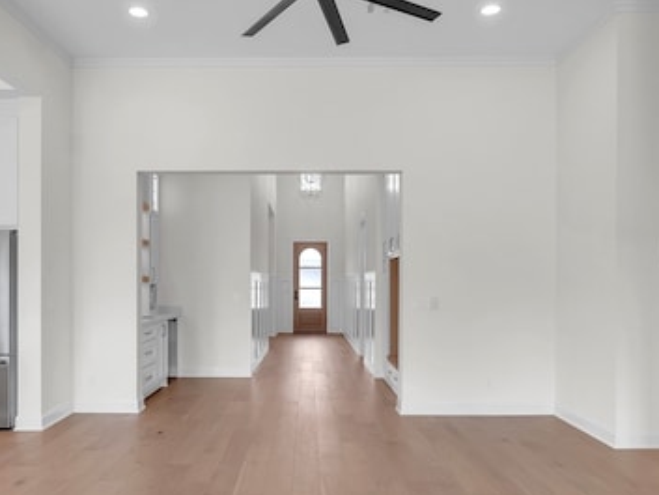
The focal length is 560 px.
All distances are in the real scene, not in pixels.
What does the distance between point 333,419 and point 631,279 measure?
277cm

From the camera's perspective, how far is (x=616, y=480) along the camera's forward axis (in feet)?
11.7

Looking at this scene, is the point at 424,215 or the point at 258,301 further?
the point at 258,301

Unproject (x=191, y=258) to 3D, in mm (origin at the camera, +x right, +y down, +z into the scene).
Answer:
(-1967, 175, 7902)

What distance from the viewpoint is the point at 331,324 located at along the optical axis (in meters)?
15.0

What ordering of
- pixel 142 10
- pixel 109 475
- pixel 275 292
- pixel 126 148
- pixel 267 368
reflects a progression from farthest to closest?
pixel 275 292
pixel 267 368
pixel 126 148
pixel 142 10
pixel 109 475

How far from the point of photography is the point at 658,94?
14.8 ft

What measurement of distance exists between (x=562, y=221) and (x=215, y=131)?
335cm

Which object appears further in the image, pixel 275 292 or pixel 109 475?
pixel 275 292

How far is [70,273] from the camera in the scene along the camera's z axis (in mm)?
5263

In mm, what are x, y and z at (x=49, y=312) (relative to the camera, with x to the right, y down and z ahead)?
(-2486, 586, 4851)

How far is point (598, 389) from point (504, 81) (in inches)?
115

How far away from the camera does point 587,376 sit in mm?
4749

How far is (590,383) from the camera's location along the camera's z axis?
15.4ft

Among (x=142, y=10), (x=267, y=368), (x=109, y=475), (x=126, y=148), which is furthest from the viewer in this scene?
(x=267, y=368)

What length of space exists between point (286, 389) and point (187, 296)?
2.15m

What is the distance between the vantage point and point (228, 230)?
7.93 meters

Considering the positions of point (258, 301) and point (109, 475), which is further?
point (258, 301)

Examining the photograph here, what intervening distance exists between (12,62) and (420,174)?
3.56m

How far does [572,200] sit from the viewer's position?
5.13m

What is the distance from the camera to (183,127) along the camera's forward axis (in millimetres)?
5415

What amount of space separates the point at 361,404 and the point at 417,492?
8.27 ft

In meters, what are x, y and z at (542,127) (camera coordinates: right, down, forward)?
(2.00, -1.11, 5.49)
